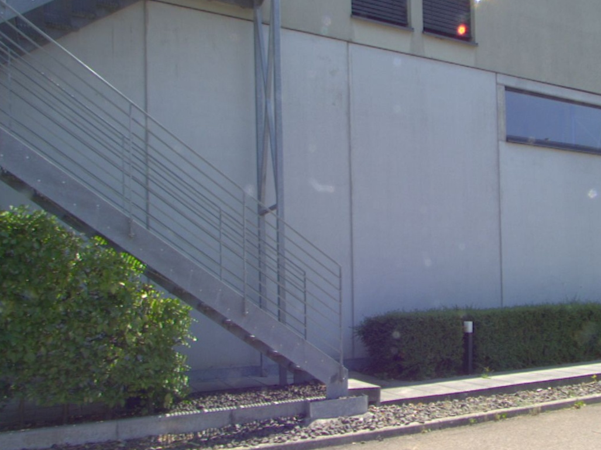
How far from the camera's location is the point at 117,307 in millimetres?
5253

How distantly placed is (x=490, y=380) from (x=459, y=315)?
39.0 inches

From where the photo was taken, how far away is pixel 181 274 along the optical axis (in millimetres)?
5504

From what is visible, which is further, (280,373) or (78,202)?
(280,373)

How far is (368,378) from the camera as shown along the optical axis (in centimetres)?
774

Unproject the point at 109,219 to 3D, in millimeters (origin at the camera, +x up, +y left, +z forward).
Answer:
(34, 1654, 5356)

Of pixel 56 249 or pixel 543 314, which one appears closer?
pixel 56 249

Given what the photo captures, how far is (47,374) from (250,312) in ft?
5.81

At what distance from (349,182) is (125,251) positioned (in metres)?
3.82

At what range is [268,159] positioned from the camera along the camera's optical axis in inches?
314

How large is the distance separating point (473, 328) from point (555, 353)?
1573 mm

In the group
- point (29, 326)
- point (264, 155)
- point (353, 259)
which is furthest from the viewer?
point (353, 259)

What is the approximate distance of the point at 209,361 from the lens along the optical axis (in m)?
7.72

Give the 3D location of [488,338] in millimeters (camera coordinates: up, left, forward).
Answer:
(-1547, -2692, 7844)

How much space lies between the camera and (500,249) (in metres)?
9.61

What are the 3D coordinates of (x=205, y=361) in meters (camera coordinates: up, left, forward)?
(-1.74, 1.23, 7.70)

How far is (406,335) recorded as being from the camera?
7.37 meters

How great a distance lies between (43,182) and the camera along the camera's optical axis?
5.20 metres

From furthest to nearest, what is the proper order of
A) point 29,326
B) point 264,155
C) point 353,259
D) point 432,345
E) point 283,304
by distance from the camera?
point 353,259
point 264,155
point 432,345
point 283,304
point 29,326

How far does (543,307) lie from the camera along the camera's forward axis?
8.41m

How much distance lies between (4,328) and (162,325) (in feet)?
3.98

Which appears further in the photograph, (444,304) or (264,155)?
(444,304)

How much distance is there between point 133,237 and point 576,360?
6.86 meters
